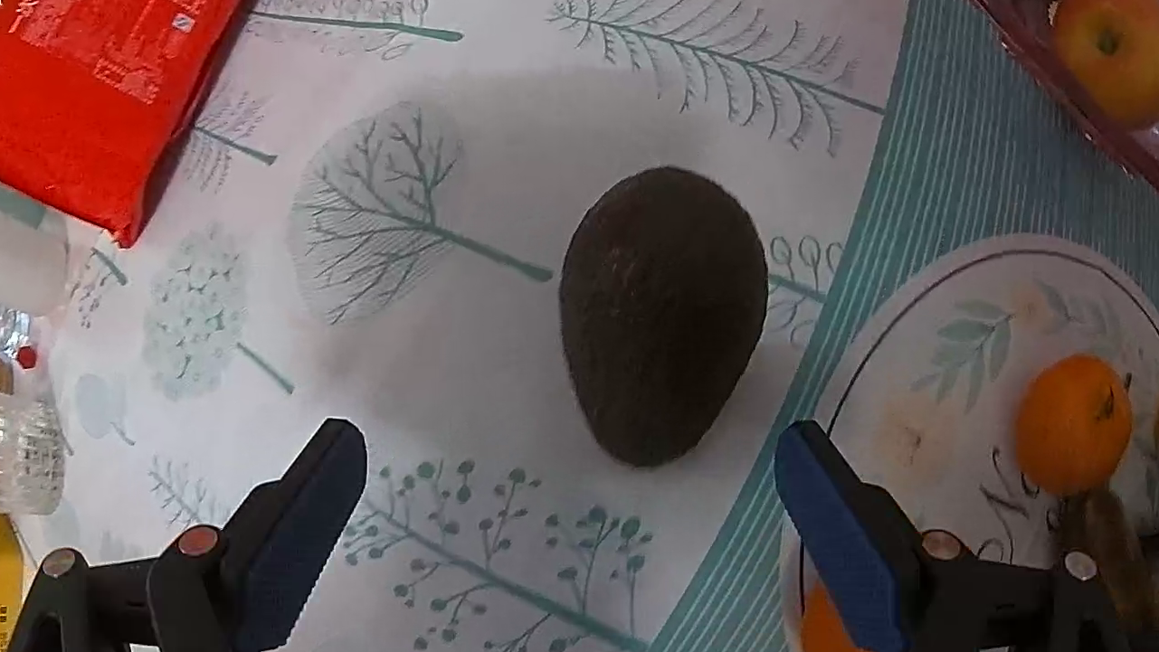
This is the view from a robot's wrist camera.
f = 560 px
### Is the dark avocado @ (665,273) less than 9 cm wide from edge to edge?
yes

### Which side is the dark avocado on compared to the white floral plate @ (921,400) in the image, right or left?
left

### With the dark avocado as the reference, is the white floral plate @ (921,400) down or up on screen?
down

